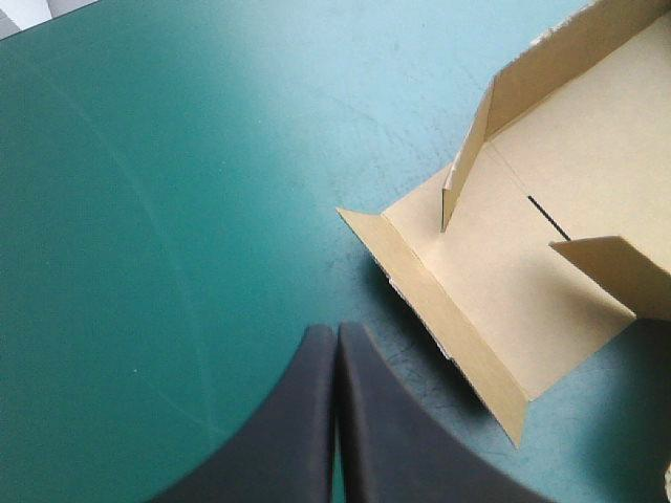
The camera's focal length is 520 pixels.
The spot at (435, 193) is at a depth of 43.2 cm.
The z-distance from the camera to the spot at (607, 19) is 36.0 cm.
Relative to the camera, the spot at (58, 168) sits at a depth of 48.7 cm.
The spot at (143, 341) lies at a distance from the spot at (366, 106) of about 27.8 cm.
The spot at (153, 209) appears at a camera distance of 46.2 cm.
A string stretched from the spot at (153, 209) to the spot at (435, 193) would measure 24.7 cm.
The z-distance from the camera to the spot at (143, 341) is 42.7 cm.
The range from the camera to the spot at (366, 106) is 46.8 cm.
